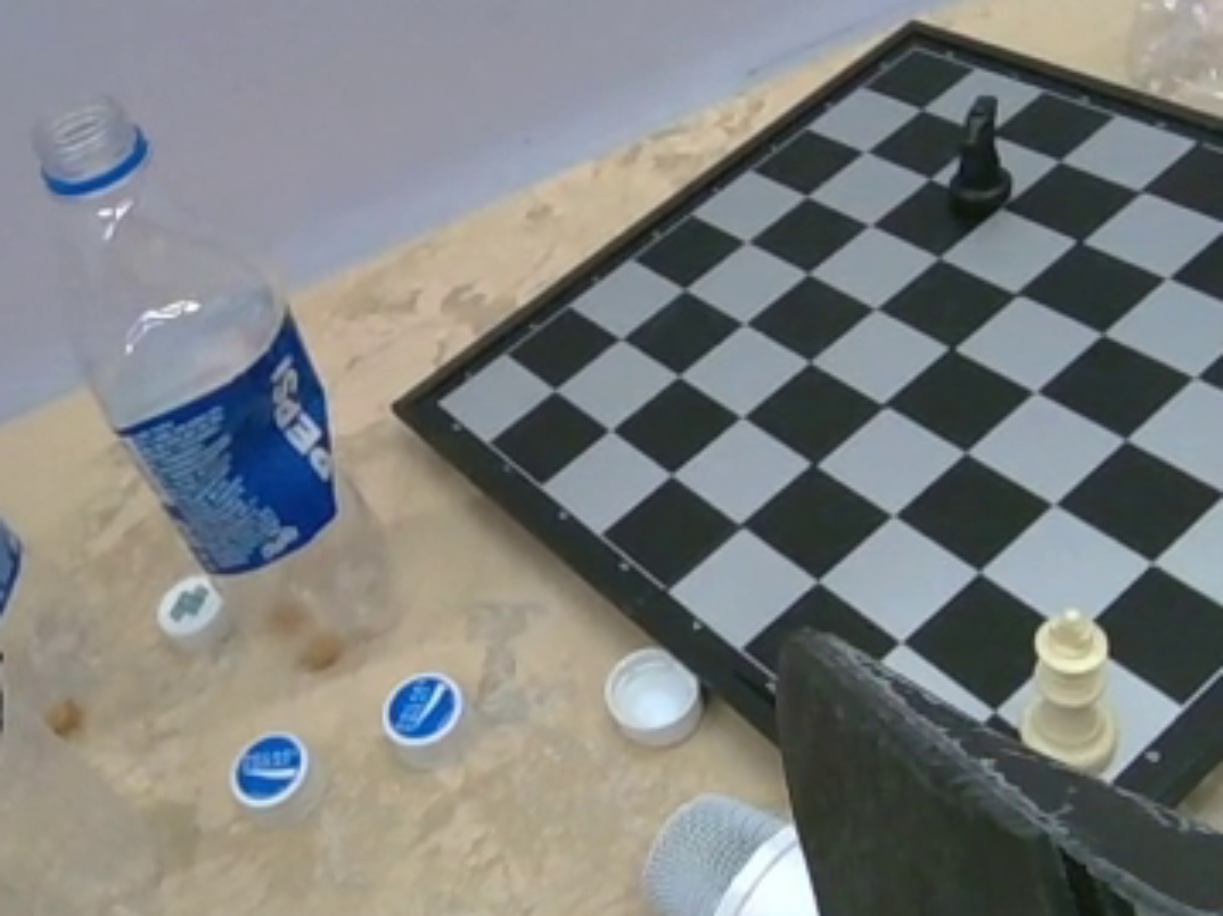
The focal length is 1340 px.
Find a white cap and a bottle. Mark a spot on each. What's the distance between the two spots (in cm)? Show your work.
White cap: pixel (654, 698), depth ≈ 43.8 cm
Bottle: pixel (199, 367), depth ≈ 41.0 cm
Gap across the image ≈ 17.9 cm
Depth gap = 43.8 − 41.0 = 2.8 cm
Total distance = √(gap across the image² + depth gap²) = √(17.9² + 2.8²) = 18.1 cm
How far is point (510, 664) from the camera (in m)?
0.478
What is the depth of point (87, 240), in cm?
37.7
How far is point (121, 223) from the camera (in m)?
0.377
